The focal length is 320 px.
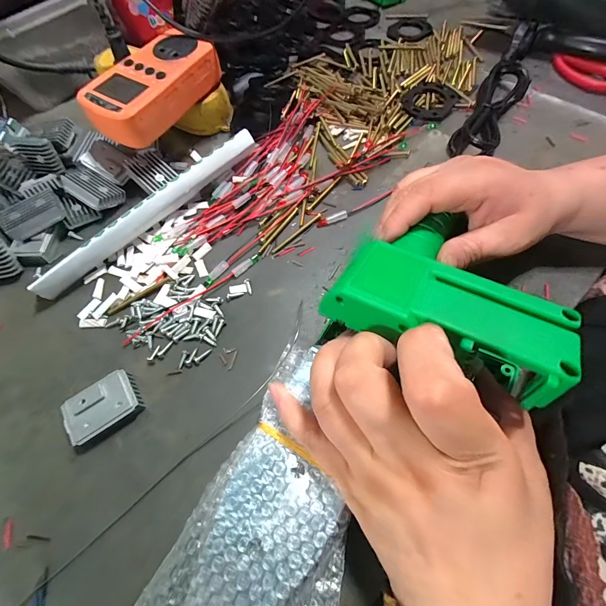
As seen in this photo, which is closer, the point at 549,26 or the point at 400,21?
the point at 549,26

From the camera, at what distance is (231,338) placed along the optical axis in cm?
24.1

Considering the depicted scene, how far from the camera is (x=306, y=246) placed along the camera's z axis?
276 millimetres

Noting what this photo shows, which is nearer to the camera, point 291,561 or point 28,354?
point 291,561

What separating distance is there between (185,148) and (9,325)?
23.4 centimetres

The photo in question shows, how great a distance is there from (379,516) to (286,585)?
0.060m

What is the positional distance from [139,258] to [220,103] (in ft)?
0.604

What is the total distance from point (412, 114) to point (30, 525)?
0.462 meters

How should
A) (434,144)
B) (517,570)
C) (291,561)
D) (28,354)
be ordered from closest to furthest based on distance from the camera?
1. (517,570)
2. (291,561)
3. (28,354)
4. (434,144)

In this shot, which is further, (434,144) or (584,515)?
(434,144)

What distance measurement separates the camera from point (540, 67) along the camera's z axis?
384 mm

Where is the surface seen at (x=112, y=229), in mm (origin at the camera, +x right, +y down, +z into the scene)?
(-160, -61, 266)

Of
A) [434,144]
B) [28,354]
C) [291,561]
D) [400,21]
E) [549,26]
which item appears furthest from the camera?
[400,21]

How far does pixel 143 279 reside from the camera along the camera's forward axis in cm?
26.7

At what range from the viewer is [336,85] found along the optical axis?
36.2 cm

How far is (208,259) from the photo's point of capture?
0.908ft

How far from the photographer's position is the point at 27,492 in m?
0.203

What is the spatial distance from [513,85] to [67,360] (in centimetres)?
51.7

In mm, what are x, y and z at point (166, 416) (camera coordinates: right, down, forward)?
(-94, 79, 221)

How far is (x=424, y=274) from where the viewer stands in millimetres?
170

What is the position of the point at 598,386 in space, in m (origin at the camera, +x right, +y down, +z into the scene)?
(0.135, 0.038, 0.145)

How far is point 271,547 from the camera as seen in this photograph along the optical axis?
0.514ft

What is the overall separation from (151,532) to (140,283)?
0.177m
